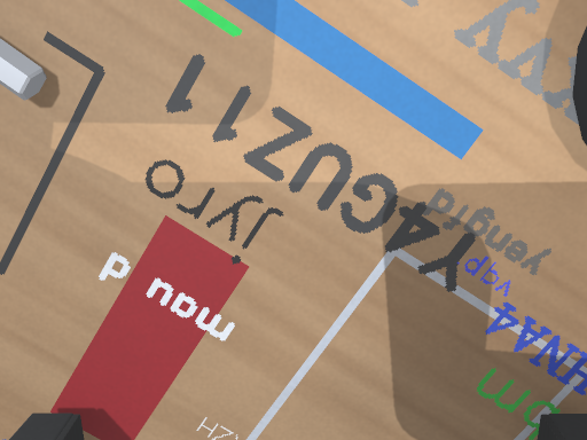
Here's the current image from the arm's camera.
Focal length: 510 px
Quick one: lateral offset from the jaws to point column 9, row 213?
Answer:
4.9 cm left
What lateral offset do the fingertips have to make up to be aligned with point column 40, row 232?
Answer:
4.4 cm left
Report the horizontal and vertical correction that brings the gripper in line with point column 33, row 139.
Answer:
4.3 cm left, 5.1 cm up
